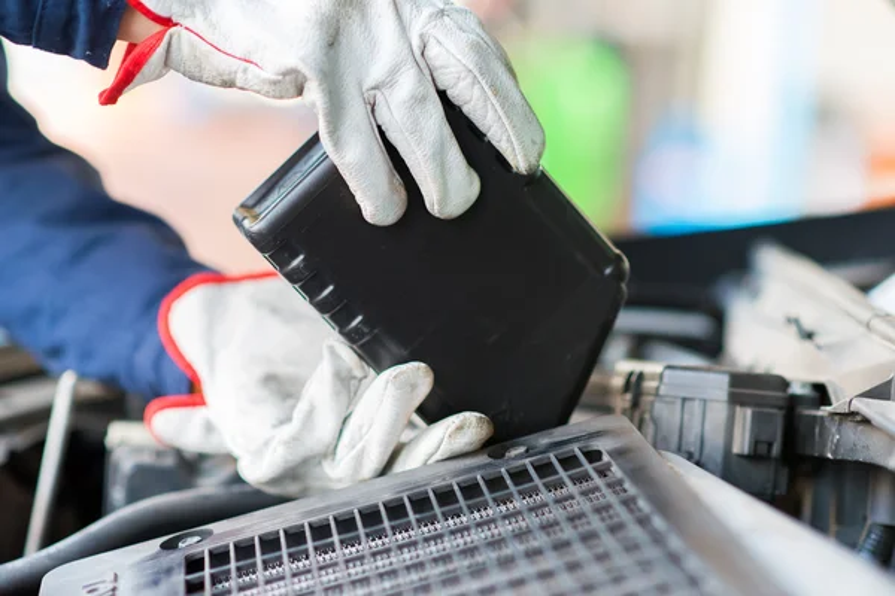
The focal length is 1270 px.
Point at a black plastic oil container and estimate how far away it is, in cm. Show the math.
Position in the image: (452, 282)
Opposite edges: (246, 198), (601, 344)
Apparent span = √((601 − 246)² + (344 − 198)²) = 384 px
Real span ≈ 20.0 cm
Depth = focal length × real span ÷ apparent span = 1270 × 20.0 ÷ 384 = 66.1 cm
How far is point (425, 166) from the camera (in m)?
0.63
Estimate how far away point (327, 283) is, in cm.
64.4
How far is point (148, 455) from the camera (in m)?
0.80
